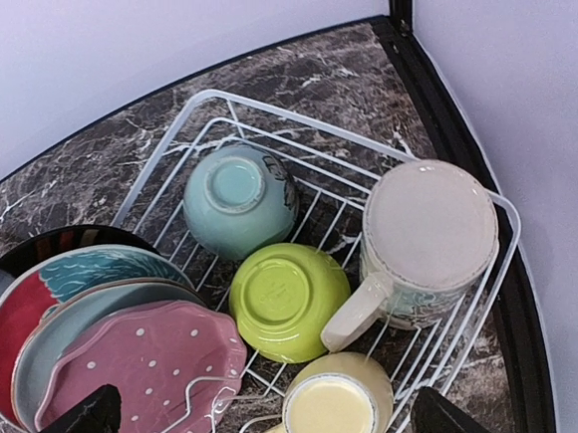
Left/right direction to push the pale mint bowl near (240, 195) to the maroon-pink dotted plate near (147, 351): left.
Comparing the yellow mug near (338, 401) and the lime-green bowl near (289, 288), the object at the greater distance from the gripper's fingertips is the lime-green bowl.
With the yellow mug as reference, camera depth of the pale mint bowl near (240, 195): farther.
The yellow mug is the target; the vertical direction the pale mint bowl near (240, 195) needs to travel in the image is down.
